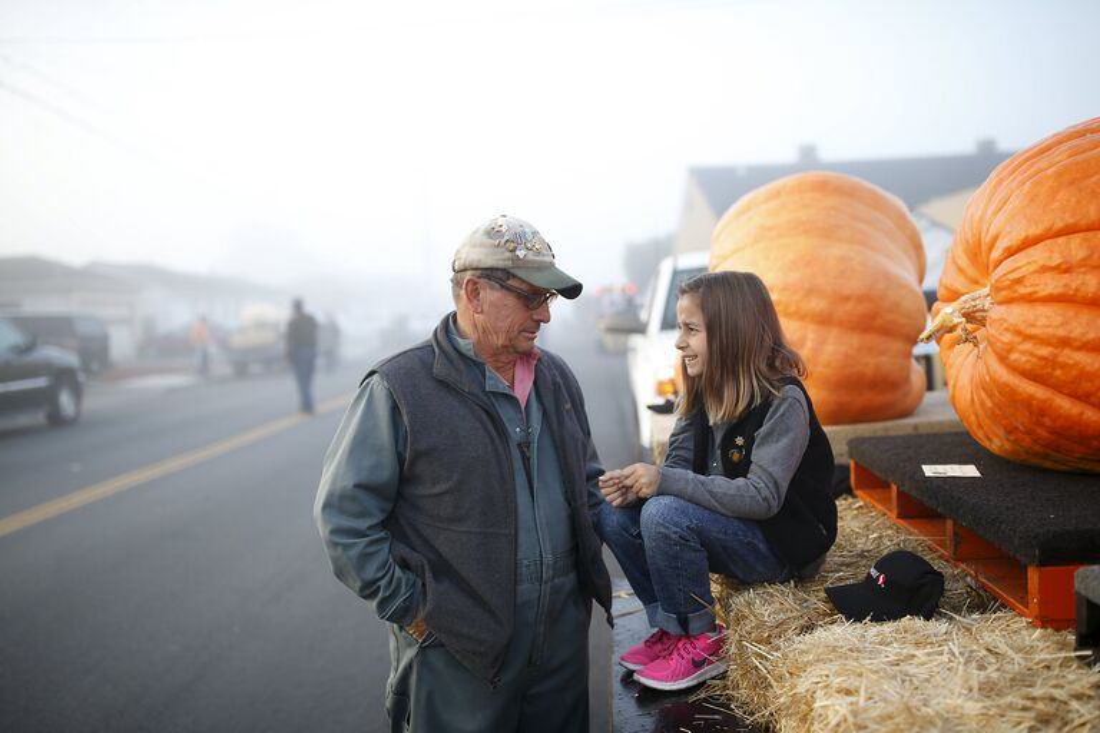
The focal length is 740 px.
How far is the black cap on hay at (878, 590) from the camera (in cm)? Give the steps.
Opposite edges: (824, 589), (945, 583)
Actual size ≈ 37.3 cm
Apparent size = √((945 − 824)² + (589 − 583)²) = 121 px
Distance from the camera = focal length × actual size / apparent size = 740 × 37.3 / 121 = 228.1 cm
